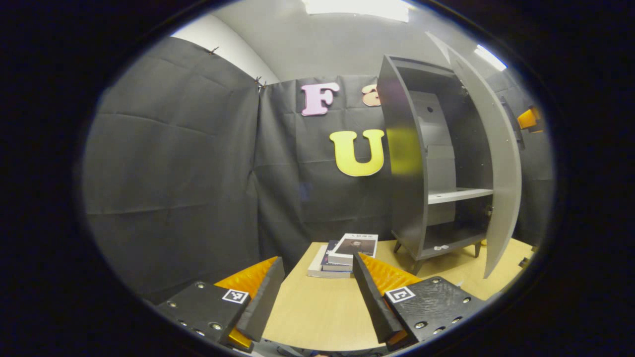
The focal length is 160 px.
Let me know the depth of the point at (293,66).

around 1990 mm

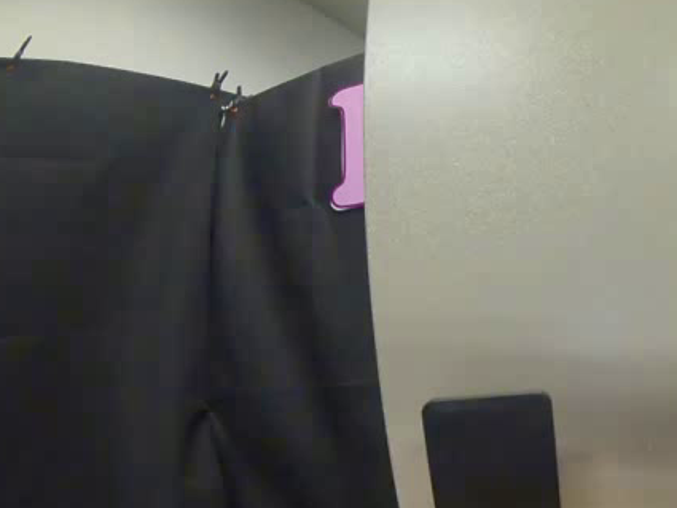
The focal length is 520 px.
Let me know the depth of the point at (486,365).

around 148 mm

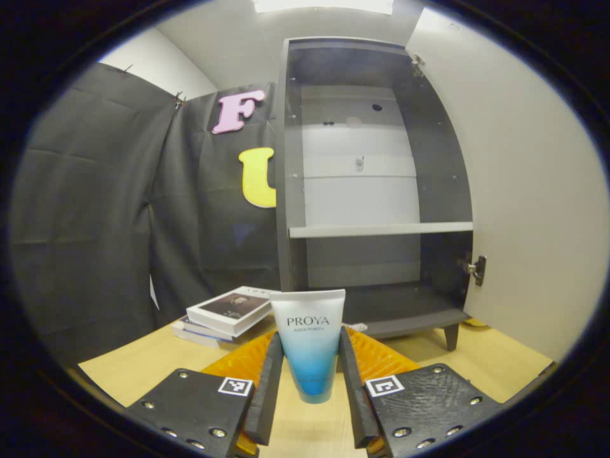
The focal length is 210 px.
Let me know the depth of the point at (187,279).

around 912 mm

